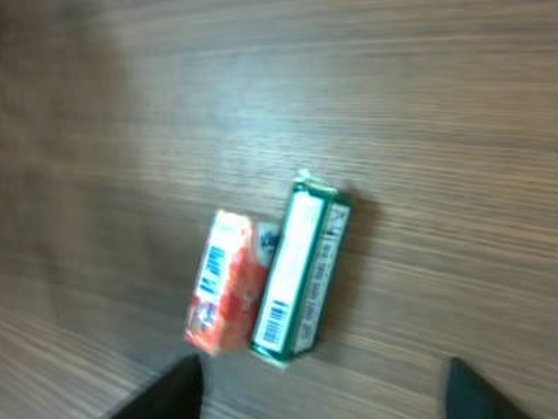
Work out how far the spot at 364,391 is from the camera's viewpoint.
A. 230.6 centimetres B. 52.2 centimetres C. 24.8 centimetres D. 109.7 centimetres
C
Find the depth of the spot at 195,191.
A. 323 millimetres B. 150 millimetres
A
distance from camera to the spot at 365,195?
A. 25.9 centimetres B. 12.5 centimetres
A
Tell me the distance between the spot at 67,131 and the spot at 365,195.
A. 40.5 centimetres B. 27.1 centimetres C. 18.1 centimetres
B
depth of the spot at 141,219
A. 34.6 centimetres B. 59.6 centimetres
A
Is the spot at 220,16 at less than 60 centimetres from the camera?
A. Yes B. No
A
